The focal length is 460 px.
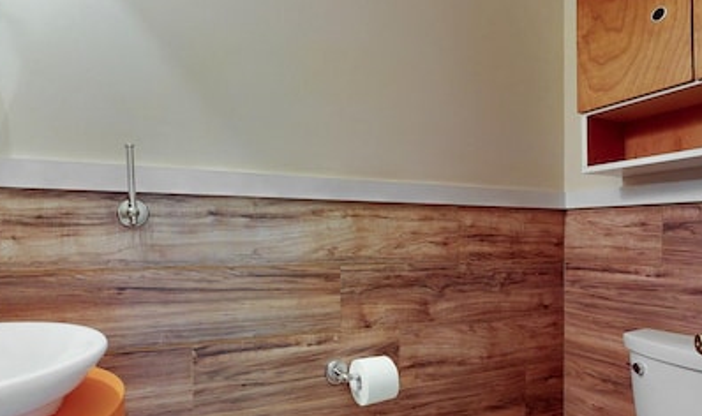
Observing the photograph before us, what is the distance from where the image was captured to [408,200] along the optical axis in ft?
4.94

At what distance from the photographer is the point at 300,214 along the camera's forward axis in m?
1.33

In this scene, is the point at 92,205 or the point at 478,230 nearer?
the point at 92,205

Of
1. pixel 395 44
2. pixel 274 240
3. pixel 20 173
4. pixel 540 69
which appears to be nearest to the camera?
pixel 20 173

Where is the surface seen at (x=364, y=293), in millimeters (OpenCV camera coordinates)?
(35, 268, 1417)

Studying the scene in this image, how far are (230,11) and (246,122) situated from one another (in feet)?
1.00

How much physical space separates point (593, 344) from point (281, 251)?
1215 mm

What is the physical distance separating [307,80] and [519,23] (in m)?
0.92

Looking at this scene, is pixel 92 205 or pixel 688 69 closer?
pixel 92 205

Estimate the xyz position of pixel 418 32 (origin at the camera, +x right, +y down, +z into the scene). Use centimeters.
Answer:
(22, -58, 159)

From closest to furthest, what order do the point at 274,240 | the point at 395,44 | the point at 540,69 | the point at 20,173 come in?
the point at 20,173, the point at 274,240, the point at 395,44, the point at 540,69

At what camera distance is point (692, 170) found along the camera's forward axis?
4.91ft

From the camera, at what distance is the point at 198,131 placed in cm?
121

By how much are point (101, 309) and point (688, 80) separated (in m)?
1.64

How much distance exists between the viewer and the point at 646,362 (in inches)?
53.0

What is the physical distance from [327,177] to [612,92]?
924 millimetres

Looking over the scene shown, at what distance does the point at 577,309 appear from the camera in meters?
1.79

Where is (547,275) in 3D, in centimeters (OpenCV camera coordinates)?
(74, 27, 181)

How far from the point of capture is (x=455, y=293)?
1.60 meters

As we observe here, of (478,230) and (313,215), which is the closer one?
(313,215)

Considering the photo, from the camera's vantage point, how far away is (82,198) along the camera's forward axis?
3.47 feet

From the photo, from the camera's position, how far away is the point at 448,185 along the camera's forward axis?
1599 millimetres

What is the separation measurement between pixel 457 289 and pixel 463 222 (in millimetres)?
232
